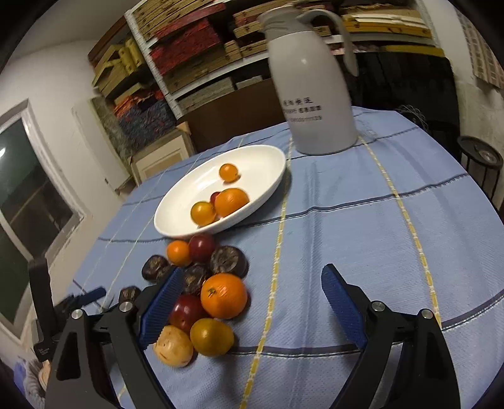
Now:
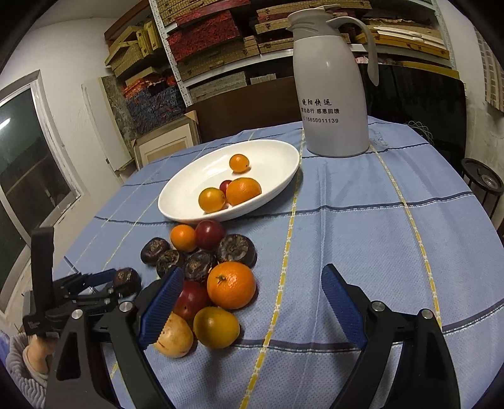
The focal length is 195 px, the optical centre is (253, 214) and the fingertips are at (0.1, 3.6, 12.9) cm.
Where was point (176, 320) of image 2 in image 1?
[175, 332]
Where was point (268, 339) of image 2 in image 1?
[261, 346]
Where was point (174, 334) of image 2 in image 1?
[173, 345]
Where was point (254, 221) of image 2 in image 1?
[244, 230]
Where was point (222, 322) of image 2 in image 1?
[217, 332]
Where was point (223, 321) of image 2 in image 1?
[217, 331]
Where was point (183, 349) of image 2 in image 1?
[183, 359]
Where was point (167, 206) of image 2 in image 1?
[162, 224]
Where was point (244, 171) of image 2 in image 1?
[234, 180]
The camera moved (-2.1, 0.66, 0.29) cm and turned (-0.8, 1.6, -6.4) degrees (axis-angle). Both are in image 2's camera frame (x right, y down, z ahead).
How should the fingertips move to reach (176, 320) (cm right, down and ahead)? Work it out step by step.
Match in image 1: (175, 332)
Lens distortion: too large to triangulate
Depth by eye ≈ 14.0 cm
Right of the camera ≈ -6.6 cm
Down from the camera ≈ 9.1 cm
From the fingertips = (right, down, depth) - fingertips = (-6.6, 9.1, 14.0) - (0.1, 3.6, 12.9) = (-6.7, 5.5, 1.1) cm
Would the fingertips close on that exact spot? no
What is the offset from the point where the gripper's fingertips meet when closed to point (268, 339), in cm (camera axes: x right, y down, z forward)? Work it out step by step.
Match in image 1: (261, 346)
Lens distortion: too large to triangulate
Depth by eye ≈ 13.4 cm
Right of the camera ≈ 1.2 cm
Down from the camera ≈ 10.2 cm
From the fingertips = (right, down, depth) - fingertips = (1.2, 10.2, 13.4) - (0.1, 3.6, 12.9) = (1.1, 6.6, 0.5) cm
Would the fingertips close on that exact spot? no
